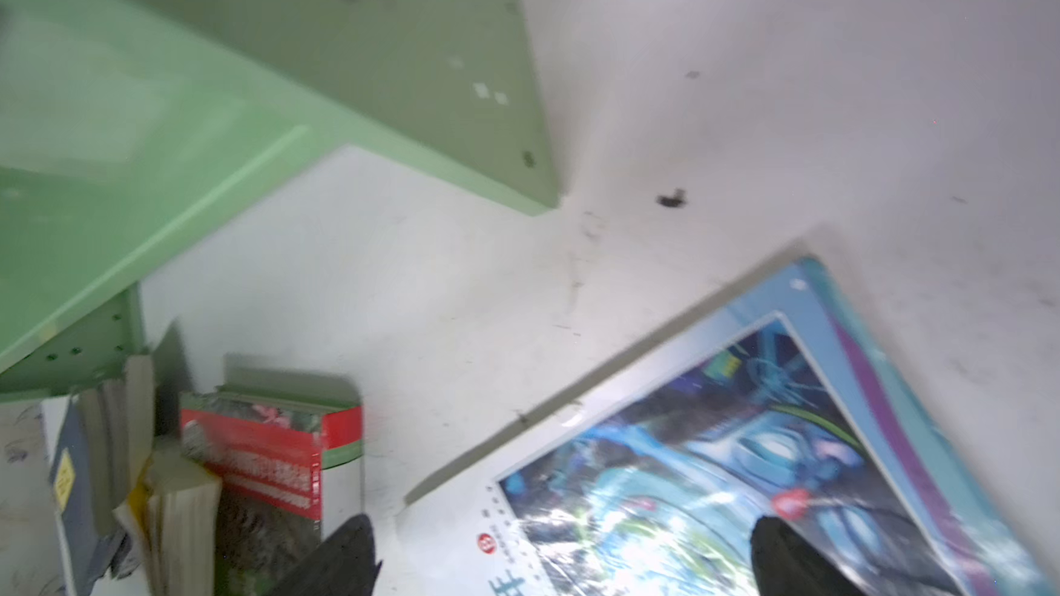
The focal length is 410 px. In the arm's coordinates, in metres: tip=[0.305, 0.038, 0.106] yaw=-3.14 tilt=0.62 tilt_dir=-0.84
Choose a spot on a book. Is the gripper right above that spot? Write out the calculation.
Book: pixel (578, 548)
Spot straight below the gripper: (655, 421)
Error right in the picture: about -0.038 m
Error up in the picture: about -0.065 m
Picture right, in the arm's axes = (cos(yaw), sin(yaw)) = (cos(-3.14), sin(-3.14)) = (-1.000, -0.002)
Picture up, in the arm's axes = (-sin(yaw), cos(yaw)) = (0.002, -1.000)
Move = error right * picture right + error up * picture up = -0.038 * (-1.000, -0.002) + (-0.065) * (0.002, -1.000) = (0.038, 0.065) m
Goal = tip + move = (0.305, 0.038) + (0.038, 0.065) = (0.343, 0.103) m
Length of the move = sqrt(0.038^2 + 0.065^2) = 0.075 m
Lined up (within 0.02 m)? 0.075 >= 0.02, so no
